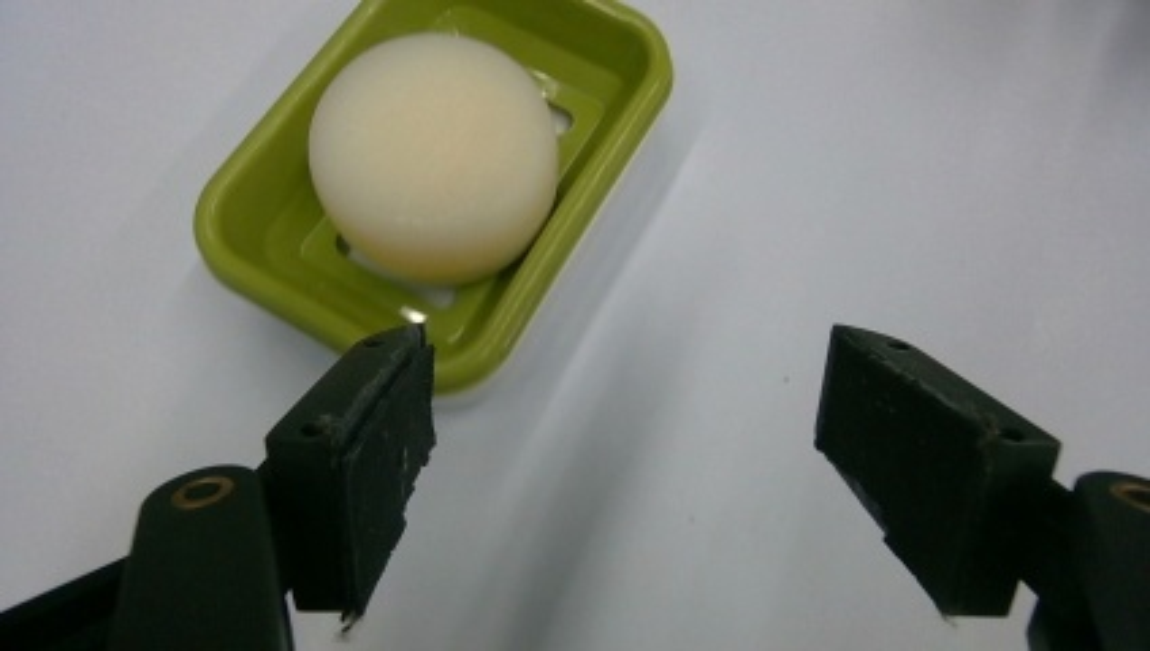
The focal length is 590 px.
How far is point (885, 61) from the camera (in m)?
0.221
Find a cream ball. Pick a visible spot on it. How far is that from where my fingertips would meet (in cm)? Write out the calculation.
Where the fingertips would meet: pixel (625, 365), depth ≈ 11.4 cm
Cream ball: pixel (438, 153), depth ≈ 14.9 cm
Forward = object depth - fingertip depth = 14.9 - 11.4 = 3.5 cm
Right of the fingertips ≈ -4.4 cm
Down from the fingertips ≈ -5.1 cm
Total distance = √(forward² + right² + down²) = √(3.5² + (-4.4)² + (-5.1)²) = 7.6 cm
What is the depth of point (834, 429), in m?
0.095
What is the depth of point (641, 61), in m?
0.181
